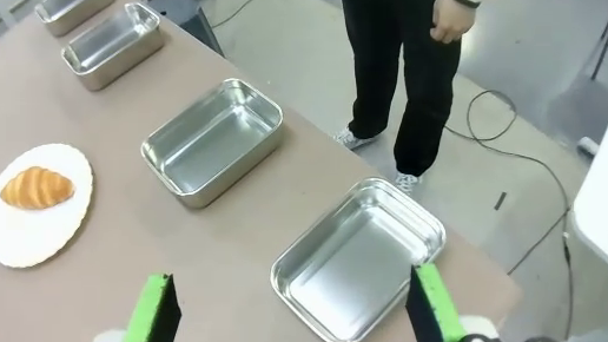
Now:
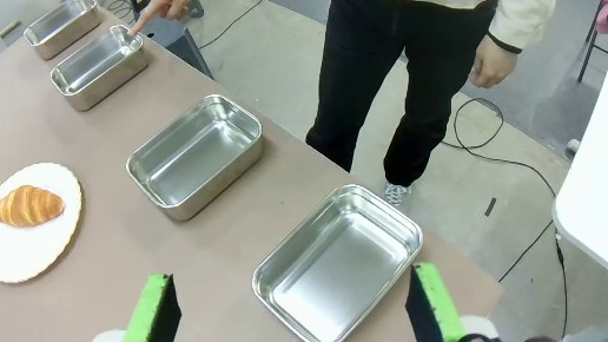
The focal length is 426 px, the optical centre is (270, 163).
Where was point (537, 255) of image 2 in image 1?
[544, 252]
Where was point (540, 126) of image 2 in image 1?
[552, 122]
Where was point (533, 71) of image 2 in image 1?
[545, 66]
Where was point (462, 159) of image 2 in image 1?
[474, 151]
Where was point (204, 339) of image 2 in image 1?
[218, 332]
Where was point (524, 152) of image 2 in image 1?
[536, 148]
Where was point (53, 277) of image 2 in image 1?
[62, 263]
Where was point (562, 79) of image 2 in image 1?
[576, 76]
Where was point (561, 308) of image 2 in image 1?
[566, 307]
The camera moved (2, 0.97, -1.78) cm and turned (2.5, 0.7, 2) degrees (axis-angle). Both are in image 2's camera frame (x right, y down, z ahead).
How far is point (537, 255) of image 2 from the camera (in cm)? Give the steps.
Same point in image 1: (544, 252)
Lens distortion: too large to triangulate
Depth by eye ≈ 128.5 cm
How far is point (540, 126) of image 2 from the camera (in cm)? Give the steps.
Same point in image 1: (552, 122)
Lens distortion: too large to triangulate
Depth by eye ≈ 160.7 cm
